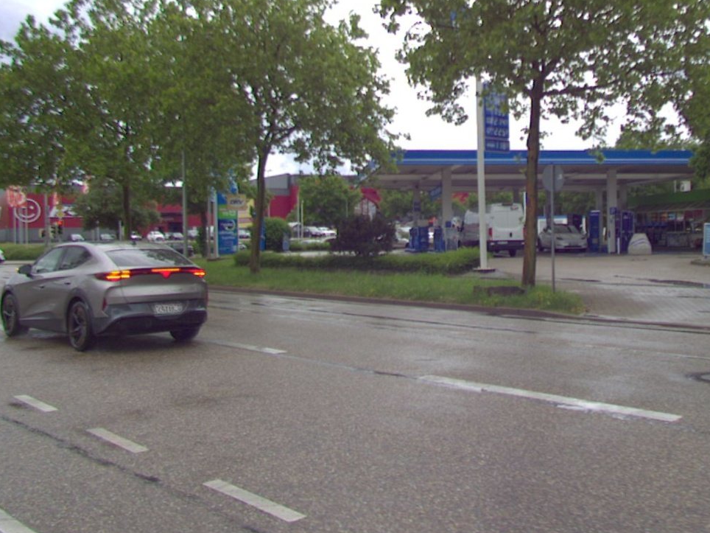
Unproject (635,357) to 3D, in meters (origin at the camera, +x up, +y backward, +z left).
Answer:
(-1.19, -9.49, -3.74)

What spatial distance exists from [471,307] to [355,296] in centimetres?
446

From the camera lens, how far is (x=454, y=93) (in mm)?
20389

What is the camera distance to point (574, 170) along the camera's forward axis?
37924 mm

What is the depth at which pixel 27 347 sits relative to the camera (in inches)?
489

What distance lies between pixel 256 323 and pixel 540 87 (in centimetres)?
814

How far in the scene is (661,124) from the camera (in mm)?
16615

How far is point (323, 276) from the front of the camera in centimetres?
2718

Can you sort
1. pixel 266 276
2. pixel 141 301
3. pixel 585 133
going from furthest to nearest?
pixel 266 276 > pixel 585 133 > pixel 141 301

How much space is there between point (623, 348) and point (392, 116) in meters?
20.0

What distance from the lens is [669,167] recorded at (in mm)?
35903

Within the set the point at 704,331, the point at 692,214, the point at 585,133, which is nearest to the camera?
the point at 704,331

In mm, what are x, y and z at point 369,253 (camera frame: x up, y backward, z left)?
(484, -28534, -603)

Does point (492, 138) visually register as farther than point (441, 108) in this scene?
Yes

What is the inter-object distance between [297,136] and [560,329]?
1447 centimetres

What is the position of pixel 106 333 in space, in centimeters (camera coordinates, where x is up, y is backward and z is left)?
(-88, -1042, 332)

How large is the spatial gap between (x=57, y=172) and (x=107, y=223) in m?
35.8

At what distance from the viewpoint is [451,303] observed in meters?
17.6

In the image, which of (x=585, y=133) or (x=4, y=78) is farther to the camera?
(x=4, y=78)

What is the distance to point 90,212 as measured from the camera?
70365 millimetres

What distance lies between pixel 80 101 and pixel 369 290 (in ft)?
58.4

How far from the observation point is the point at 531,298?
1648 centimetres

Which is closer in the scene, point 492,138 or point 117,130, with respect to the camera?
point 492,138
